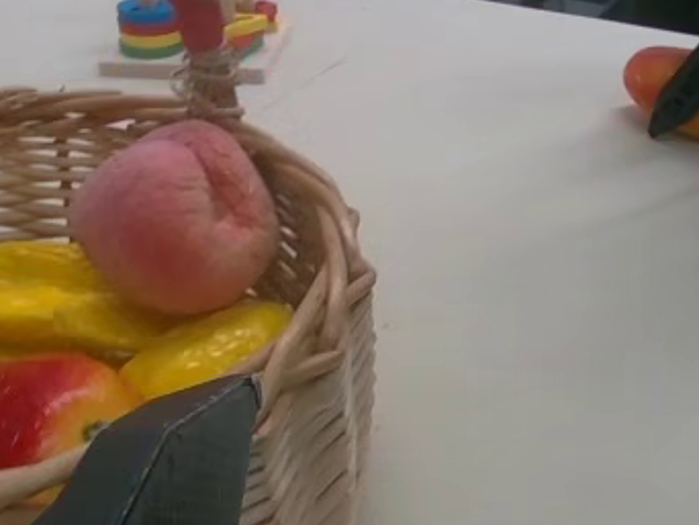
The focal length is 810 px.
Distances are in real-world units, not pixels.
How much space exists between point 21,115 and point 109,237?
0.078 meters

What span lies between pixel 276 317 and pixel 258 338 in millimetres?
11

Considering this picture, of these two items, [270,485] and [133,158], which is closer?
[270,485]

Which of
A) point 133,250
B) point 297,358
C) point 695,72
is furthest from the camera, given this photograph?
point 695,72

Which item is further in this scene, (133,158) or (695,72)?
(695,72)

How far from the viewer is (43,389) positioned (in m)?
0.222

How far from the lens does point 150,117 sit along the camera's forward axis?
0.302m

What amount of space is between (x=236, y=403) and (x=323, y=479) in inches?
5.01

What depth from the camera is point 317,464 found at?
0.698ft

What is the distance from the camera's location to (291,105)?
22.93 inches

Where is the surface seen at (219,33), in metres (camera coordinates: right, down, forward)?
(-0.041, -0.074, 0.277)

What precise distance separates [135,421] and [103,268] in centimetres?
19.1

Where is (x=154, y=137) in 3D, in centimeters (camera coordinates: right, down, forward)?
(-6.1, -3.9, 26.8)

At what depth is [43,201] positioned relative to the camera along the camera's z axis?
318 mm

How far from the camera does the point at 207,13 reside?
0.885 feet

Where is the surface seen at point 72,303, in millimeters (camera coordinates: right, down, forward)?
(-93, 15, 285)

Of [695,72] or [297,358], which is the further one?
[695,72]

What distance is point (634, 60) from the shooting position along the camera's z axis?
1.794 ft

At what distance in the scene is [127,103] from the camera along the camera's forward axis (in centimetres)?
30.1

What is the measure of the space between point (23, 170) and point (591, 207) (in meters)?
0.292

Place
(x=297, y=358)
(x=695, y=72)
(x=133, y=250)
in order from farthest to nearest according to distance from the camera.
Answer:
(x=695, y=72) > (x=133, y=250) > (x=297, y=358)

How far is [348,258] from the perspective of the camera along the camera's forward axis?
0.731ft

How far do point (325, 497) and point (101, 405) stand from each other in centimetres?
6.6
